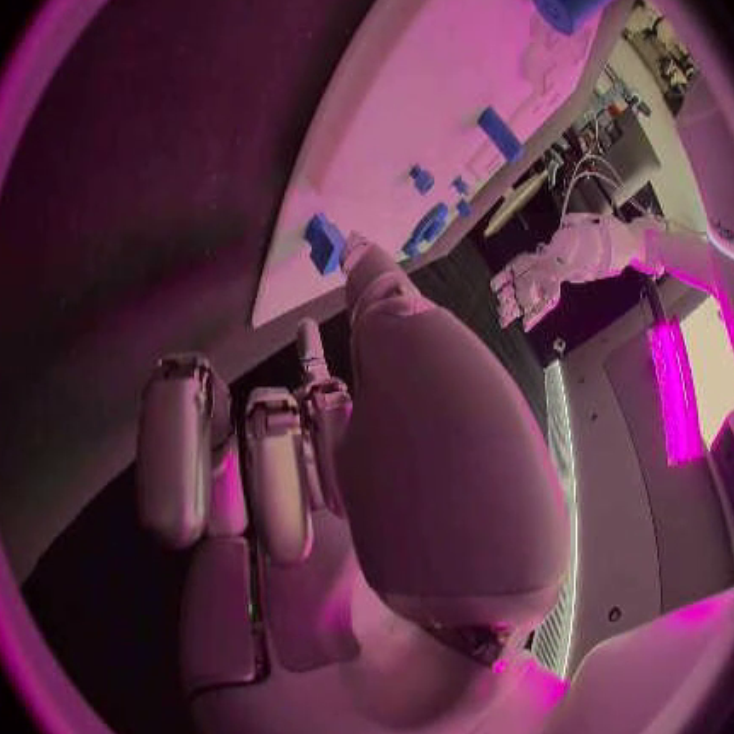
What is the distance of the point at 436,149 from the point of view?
0.130 meters

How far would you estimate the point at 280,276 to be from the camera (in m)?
0.154

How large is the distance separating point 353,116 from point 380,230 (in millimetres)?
141

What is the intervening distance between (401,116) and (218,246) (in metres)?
0.104

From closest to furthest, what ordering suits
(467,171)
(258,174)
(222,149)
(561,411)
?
(222,149) < (258,174) < (467,171) < (561,411)

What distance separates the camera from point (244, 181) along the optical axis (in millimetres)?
81

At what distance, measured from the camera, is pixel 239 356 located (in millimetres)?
208

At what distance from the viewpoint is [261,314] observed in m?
0.171

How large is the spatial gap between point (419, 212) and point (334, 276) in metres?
0.120

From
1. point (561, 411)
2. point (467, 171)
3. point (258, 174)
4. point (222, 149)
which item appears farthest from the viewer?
point (561, 411)

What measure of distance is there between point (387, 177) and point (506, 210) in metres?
1.690

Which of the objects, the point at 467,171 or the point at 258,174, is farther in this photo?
the point at 467,171

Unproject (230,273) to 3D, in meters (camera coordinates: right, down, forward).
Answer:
(-0.082, -0.045, 0.119)

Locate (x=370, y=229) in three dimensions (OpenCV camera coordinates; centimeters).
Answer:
(0.3, -9.9, 19.2)

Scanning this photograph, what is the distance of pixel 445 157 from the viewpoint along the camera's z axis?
0.152 metres

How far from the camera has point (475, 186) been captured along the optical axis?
302 millimetres

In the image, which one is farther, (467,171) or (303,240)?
(467,171)

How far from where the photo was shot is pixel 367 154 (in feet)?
0.316

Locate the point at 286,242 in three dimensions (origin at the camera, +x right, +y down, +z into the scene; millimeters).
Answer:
(-50, -62, 129)

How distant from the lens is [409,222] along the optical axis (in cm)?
24.5

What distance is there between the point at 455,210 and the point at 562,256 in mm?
207

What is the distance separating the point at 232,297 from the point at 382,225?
0.470ft

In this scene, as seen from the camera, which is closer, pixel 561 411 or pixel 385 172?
pixel 385 172
